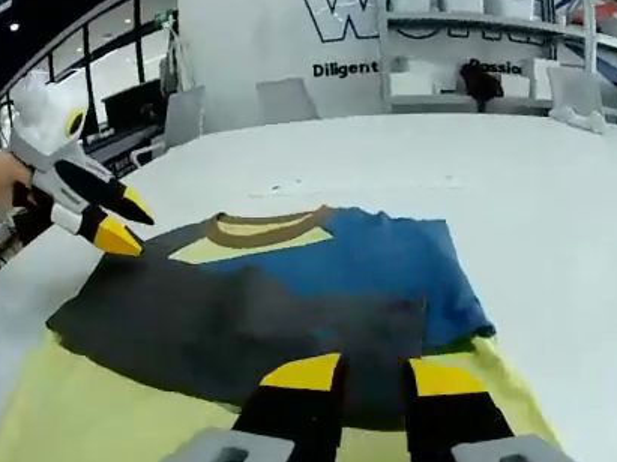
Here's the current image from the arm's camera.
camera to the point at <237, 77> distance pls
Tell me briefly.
Estimated at 2.29 metres.
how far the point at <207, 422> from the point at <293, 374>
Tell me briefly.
~0.08 metres
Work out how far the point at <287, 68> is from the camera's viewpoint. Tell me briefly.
Roughly 2.31 metres from the viewpoint.
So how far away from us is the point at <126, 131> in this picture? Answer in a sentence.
It's 2.06 metres away.
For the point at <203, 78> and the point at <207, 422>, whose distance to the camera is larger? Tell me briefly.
Probably the point at <203, 78>.
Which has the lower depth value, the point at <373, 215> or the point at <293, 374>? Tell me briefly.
The point at <293, 374>, I think.
